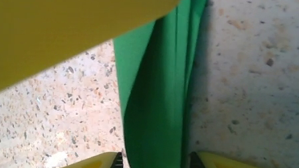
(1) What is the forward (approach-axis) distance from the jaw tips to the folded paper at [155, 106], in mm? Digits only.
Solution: 11
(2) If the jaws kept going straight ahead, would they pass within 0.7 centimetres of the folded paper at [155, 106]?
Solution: no
